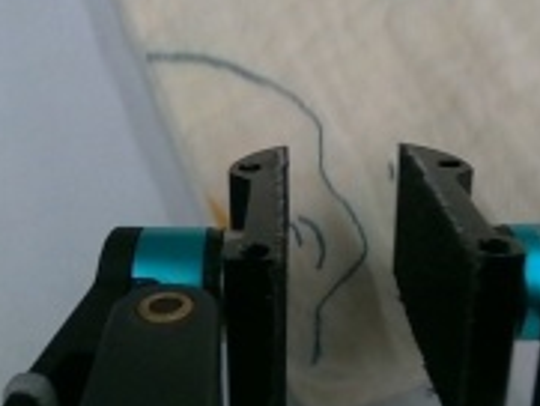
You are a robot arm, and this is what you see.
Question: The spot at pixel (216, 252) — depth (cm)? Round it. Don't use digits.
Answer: Eight centimetres

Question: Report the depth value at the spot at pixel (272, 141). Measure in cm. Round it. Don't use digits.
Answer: Thirteen centimetres

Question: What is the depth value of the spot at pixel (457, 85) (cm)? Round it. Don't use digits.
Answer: Thirteen centimetres

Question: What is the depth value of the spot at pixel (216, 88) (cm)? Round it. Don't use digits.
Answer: Fourteen centimetres

